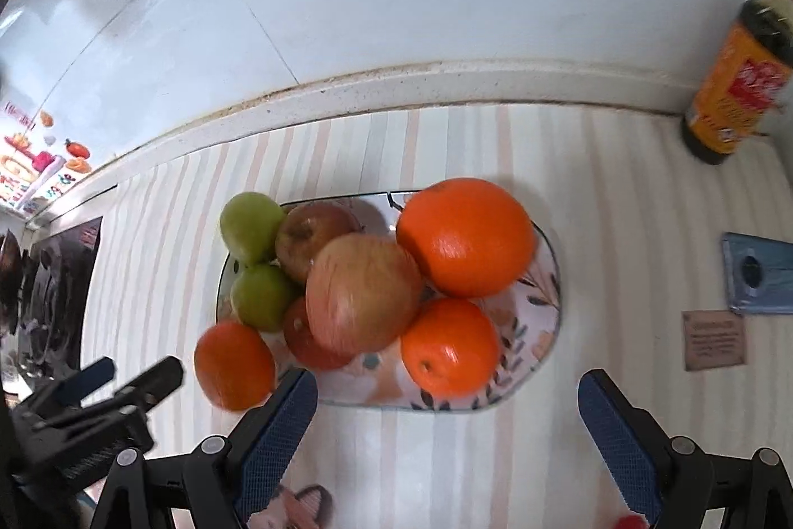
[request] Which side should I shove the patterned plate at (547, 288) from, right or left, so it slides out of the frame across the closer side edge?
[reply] Left
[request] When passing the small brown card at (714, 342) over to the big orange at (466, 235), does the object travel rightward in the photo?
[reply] No
